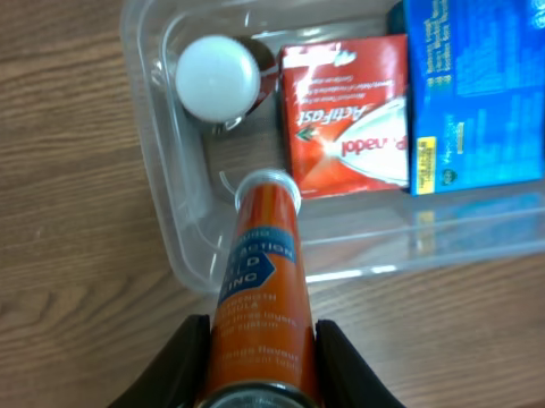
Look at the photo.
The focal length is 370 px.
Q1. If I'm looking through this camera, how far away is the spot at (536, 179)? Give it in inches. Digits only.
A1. 9.3

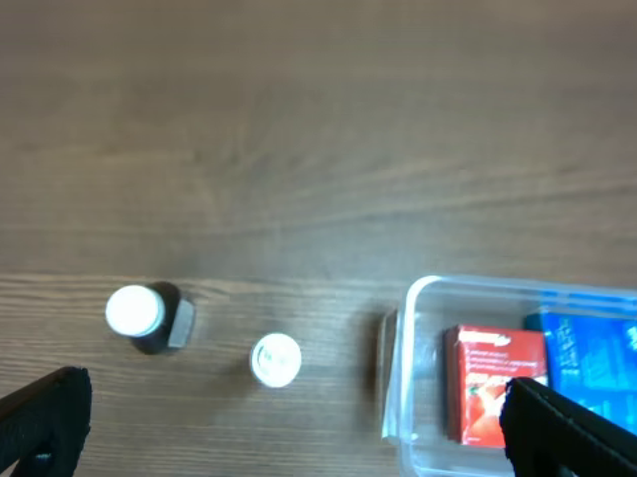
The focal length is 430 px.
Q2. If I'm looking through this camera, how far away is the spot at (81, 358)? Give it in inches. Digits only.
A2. 13.6

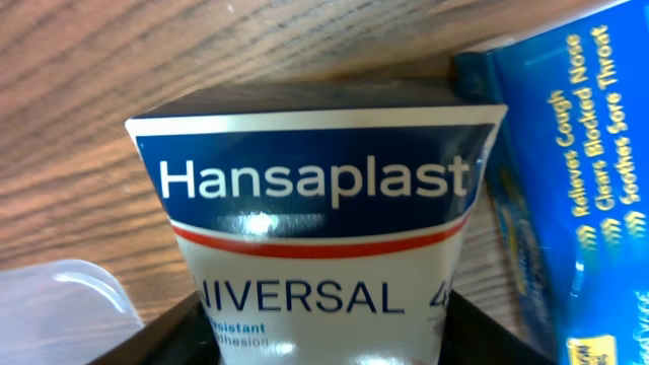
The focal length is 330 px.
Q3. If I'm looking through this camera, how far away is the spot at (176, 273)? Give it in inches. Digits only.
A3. 5.1

